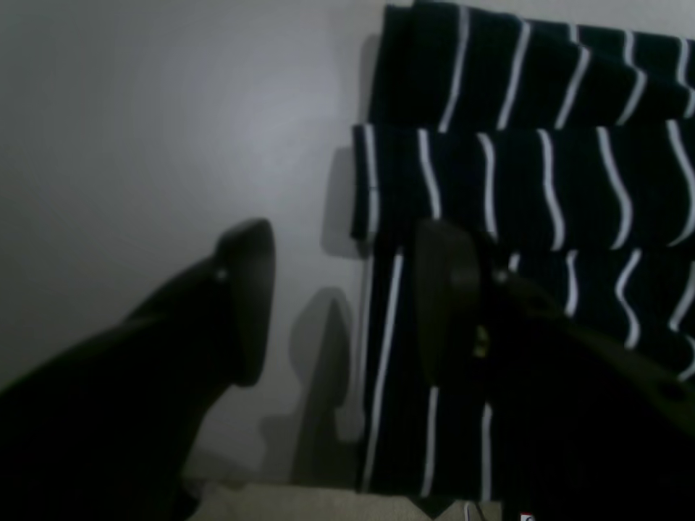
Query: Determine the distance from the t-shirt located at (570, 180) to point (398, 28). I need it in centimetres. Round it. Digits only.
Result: 10
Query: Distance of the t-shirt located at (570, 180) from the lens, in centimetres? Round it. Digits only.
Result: 16
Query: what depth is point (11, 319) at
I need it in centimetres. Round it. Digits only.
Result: 19
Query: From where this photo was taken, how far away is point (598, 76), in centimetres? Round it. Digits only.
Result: 17
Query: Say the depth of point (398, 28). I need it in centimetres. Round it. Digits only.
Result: 17
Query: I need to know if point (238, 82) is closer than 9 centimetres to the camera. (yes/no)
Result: No.
